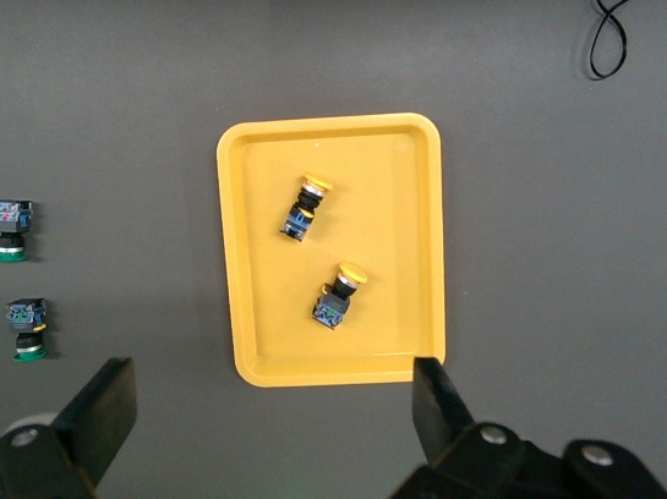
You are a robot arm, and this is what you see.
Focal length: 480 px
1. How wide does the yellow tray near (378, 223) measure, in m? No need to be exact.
0.27 m
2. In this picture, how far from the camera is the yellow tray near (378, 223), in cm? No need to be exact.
Roughly 60 cm.
